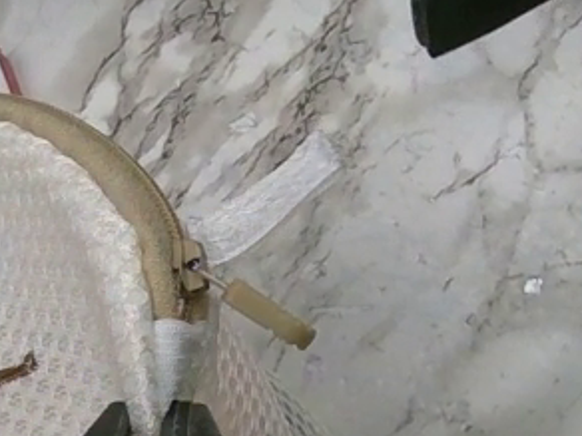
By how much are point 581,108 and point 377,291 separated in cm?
9.6

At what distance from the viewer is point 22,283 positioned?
0.529ft

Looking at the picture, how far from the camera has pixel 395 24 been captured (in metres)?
0.35

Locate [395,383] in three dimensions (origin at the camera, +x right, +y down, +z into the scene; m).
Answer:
(0.034, 0.055, 0.288)

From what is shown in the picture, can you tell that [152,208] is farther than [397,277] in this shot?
No

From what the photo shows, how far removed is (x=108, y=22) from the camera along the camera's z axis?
1.226 feet

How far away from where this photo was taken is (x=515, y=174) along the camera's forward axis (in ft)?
1.03

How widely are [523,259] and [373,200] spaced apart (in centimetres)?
5.5

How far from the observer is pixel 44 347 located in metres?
0.16

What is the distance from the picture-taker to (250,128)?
339 mm

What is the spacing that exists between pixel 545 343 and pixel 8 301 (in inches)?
7.31

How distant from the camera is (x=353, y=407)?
287 mm

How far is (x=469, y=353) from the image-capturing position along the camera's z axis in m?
0.29

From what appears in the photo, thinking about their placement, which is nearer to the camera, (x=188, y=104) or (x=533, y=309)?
(x=533, y=309)

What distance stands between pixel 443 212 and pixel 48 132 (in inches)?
7.10

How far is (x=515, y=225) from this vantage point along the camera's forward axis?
30.5 cm

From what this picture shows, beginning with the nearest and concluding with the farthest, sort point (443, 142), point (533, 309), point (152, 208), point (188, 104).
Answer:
point (152, 208), point (533, 309), point (443, 142), point (188, 104)

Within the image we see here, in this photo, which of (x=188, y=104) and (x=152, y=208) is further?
(x=188, y=104)

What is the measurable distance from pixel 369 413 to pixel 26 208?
16.1 cm

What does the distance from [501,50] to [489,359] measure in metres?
0.12

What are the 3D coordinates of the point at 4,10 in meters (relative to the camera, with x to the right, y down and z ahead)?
(-0.129, -0.093, 0.388)

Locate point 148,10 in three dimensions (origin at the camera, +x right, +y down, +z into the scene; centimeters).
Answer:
(-6.1, -8.7, 37.2)

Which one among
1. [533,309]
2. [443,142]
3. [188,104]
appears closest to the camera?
[533,309]
